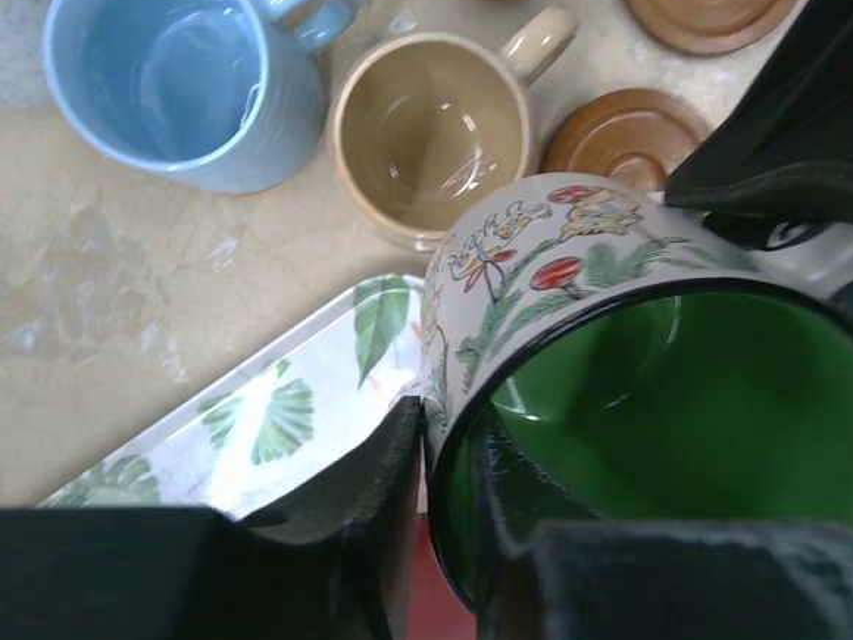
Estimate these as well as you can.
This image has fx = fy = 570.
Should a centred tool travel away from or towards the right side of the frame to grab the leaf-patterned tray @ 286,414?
away from
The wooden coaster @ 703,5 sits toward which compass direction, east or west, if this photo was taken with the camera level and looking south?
west
